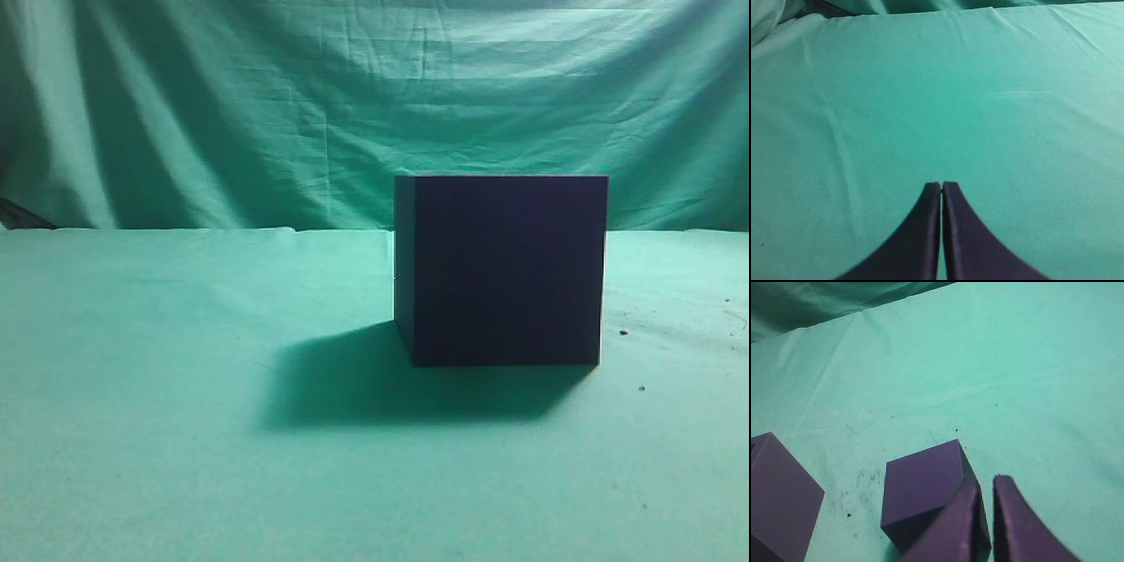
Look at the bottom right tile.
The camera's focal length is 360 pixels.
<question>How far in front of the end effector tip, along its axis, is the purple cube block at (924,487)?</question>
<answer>About 3.2 in along the axis.</answer>
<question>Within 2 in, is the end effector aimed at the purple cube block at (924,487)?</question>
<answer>No.</answer>
